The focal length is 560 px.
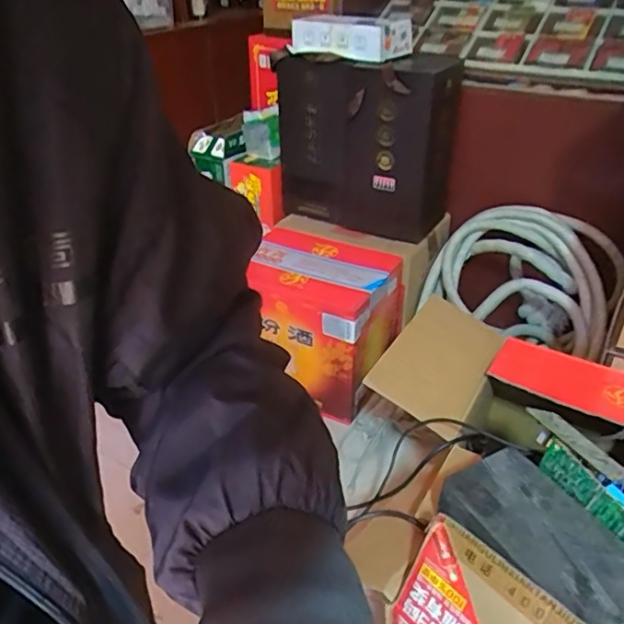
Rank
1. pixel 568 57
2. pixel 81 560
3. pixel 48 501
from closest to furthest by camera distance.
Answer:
pixel 48 501
pixel 81 560
pixel 568 57

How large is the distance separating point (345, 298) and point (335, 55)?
0.480 m

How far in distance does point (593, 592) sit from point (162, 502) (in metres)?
0.420

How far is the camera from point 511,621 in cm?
49.3

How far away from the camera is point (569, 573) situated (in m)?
0.499

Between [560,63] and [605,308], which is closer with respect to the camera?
[560,63]

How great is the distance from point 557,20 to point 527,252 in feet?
1.427

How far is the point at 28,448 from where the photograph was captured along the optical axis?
253 millimetres

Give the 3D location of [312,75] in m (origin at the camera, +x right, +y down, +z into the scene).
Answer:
(0.001, -0.487, 1.152)

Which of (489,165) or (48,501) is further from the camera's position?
(489,165)

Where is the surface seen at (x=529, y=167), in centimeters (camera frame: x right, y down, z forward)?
(46.2, -30.6, 118.5)

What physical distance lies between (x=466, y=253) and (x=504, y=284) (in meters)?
0.139

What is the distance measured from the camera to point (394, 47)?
1.067 meters

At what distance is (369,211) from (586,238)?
1.526 feet

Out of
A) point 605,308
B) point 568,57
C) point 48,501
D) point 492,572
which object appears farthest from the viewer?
point 605,308

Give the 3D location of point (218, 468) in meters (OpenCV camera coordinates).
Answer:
(-0.040, 0.067, 0.237)

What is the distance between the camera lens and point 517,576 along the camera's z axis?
49.6 cm

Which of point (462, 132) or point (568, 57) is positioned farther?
point (462, 132)

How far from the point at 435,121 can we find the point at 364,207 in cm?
24.6

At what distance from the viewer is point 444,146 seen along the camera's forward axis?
111.6 centimetres

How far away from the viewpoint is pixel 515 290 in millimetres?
1248

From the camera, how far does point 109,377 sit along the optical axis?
10.70 inches

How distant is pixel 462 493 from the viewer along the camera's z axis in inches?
22.64
